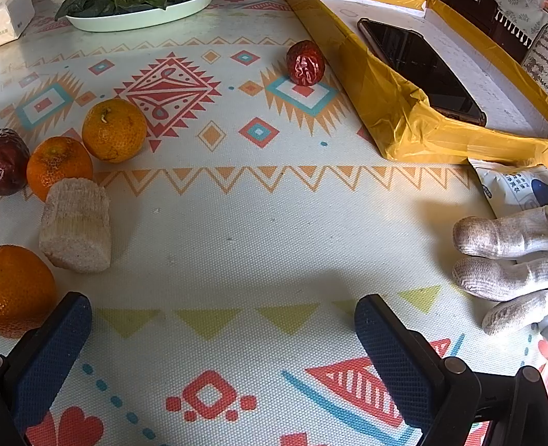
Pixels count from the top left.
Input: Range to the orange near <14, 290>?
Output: It's 78 mm away.
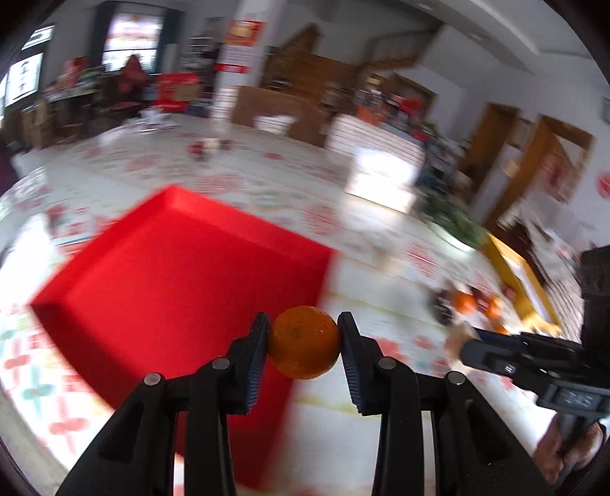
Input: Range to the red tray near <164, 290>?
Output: It's 190 mm away.
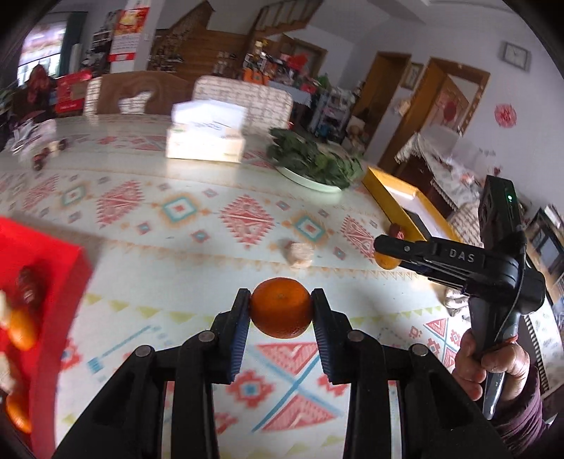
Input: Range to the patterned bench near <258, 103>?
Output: It's 757 mm away.
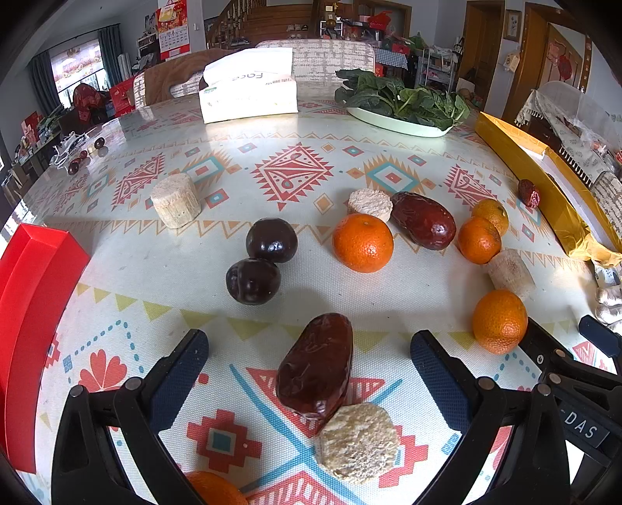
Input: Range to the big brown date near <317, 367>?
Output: It's 81 mm away.
